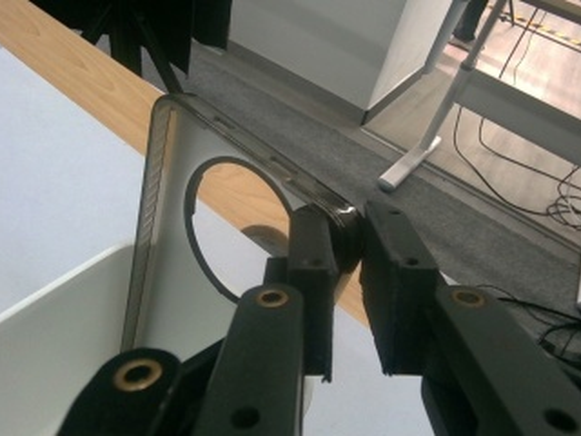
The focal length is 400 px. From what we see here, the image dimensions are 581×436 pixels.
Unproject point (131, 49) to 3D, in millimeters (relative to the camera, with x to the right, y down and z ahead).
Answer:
(-597, -633, 1505)

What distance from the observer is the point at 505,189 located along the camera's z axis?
5.339 ft

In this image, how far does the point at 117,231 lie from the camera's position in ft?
0.929

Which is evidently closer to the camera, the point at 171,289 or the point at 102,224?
the point at 171,289

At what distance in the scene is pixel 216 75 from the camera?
177.6 cm

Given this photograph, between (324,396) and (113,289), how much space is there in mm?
132

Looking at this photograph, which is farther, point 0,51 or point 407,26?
point 407,26

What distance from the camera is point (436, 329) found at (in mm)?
69

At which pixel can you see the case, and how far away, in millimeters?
(162,226), 160 millimeters

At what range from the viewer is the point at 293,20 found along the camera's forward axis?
64.90 inches

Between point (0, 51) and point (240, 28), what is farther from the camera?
point (240, 28)

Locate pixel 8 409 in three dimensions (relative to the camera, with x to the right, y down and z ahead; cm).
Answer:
(-11.2, 7.6, 16.0)

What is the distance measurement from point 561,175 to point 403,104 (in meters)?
0.824

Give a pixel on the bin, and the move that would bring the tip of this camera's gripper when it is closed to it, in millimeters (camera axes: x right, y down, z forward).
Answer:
(13, 362), offset (-115, 45, 36)

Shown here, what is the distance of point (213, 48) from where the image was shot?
1.936 m

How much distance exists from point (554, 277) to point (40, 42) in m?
1.558

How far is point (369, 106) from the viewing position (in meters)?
1.688

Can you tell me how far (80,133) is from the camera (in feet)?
1.140

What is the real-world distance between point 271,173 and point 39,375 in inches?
5.28
